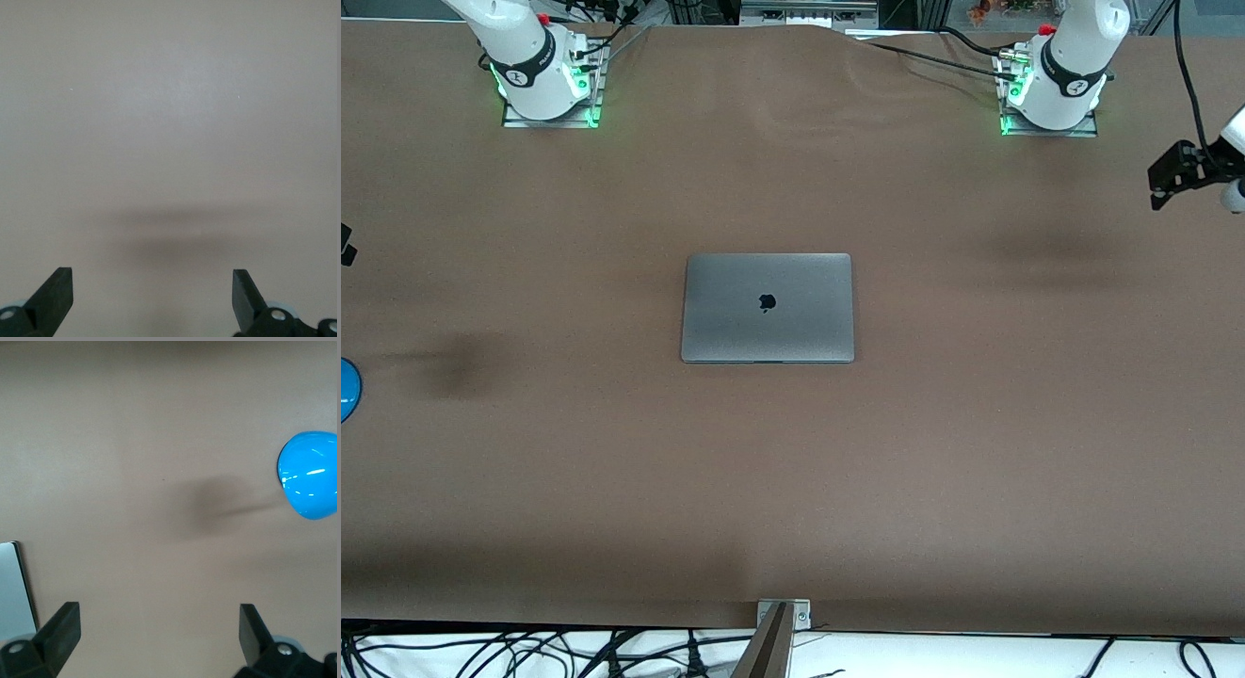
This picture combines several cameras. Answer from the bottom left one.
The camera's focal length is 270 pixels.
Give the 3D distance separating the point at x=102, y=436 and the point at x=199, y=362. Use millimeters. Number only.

247

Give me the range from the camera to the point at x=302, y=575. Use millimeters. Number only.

584

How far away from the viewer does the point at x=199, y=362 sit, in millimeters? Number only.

545

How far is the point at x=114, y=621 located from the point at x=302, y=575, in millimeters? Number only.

428

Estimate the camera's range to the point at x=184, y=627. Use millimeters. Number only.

602

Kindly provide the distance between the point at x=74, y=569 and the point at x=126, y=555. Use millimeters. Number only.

117

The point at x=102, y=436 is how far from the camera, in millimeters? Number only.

565

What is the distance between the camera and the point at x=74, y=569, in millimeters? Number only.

594

